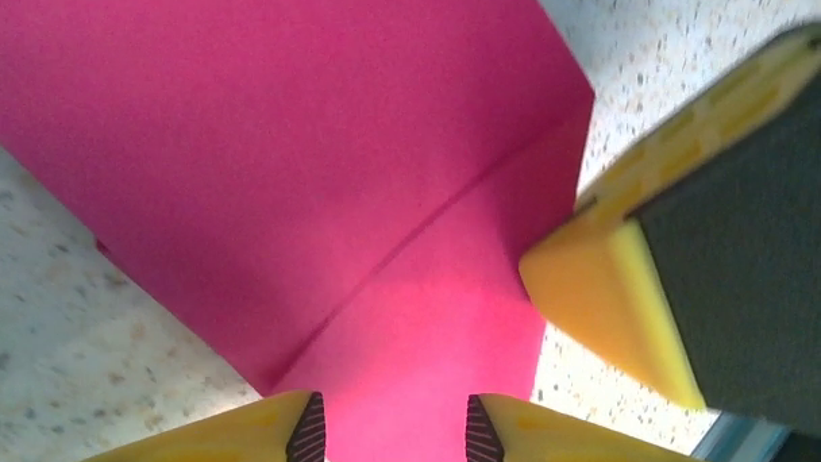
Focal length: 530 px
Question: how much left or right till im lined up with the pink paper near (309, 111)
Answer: 1.9 cm to the left.

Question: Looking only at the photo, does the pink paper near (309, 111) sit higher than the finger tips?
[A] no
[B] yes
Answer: B

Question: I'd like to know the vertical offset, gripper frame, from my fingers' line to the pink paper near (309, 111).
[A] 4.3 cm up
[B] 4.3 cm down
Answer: A

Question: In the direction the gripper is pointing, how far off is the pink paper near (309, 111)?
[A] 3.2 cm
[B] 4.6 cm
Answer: B

